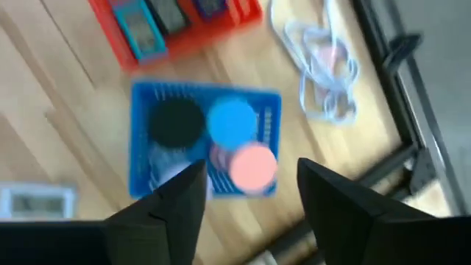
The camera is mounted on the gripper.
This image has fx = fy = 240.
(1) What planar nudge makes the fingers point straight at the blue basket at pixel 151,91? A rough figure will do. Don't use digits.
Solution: left by nine centimetres / up by one centimetre
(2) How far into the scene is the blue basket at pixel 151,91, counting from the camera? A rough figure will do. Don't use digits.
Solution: twenty-three centimetres
